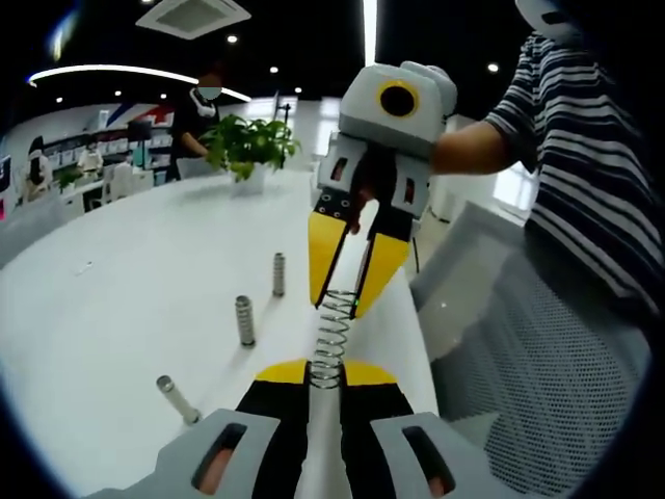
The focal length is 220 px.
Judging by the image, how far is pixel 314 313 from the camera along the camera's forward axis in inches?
10.08

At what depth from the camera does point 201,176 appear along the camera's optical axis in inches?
46.74

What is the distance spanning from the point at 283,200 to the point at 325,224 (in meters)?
0.697

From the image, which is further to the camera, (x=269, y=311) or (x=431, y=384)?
(x=269, y=311)

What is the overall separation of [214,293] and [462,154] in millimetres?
405

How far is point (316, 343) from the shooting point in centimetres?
21.3

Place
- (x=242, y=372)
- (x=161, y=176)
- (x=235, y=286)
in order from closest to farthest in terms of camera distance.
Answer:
(x=242, y=372)
(x=235, y=286)
(x=161, y=176)

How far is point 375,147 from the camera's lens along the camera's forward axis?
0.505 feet

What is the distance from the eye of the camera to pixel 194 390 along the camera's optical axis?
135mm

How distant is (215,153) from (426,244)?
2720 mm

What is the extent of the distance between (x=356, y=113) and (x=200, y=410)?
0.255 meters

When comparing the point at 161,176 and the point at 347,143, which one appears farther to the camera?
the point at 161,176

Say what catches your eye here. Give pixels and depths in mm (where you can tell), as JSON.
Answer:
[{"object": "spring", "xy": [329, 343]}, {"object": "potted plant", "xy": [248, 146], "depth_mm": 708}]

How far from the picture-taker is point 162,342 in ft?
0.550

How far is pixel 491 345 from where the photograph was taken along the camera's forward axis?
0.182 m

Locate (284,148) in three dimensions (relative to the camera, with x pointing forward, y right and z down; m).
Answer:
(0.798, -0.183, -0.441)

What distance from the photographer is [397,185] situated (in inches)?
5.42

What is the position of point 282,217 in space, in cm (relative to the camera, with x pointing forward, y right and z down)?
(57.4, -12.7, -10.6)
